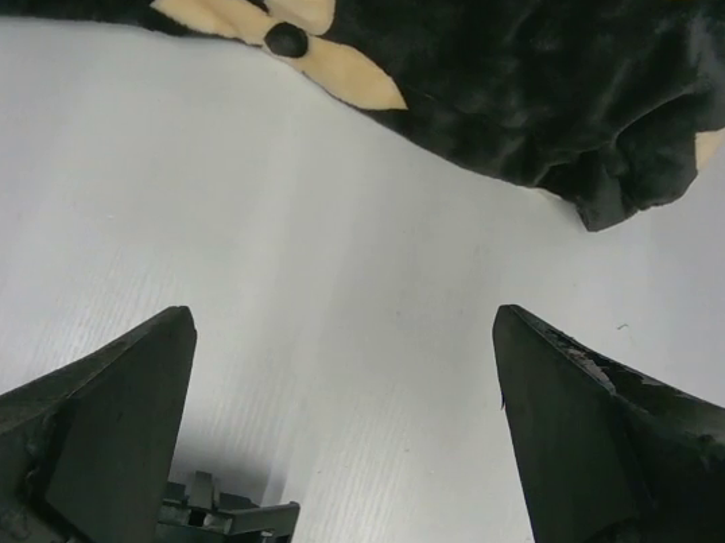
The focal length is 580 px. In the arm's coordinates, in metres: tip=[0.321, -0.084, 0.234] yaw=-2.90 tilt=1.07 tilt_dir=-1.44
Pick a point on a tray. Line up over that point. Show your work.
Tray: at (231, 528)
Going straight down, the gripper lands at: (275, 339)
Error right in the image ≈ -0.026 m
Error up in the image ≈ -0.092 m
Image right, in the arm's axes = (cos(yaw), sin(yaw)) = (cos(-2.90), sin(-2.90)) = (-0.971, -0.239)
Image up, in the arm's axes = (-sin(yaw), cos(yaw)) = (0.239, -0.971)
Move = error right * image right + error up * image up = -0.026 * (-0.971, -0.239) + (-0.092) * (0.239, -0.971) = (0.003, 0.096) m
Goal = tip + move = (0.321, -0.084) + (0.003, 0.096) = (0.324, 0.012) m
Distance to move = sqrt(0.003^2 + 0.096^2) = 0.096 m
Lined up before the move (within 0.02 m)? 0.096 >= 0.02, so no
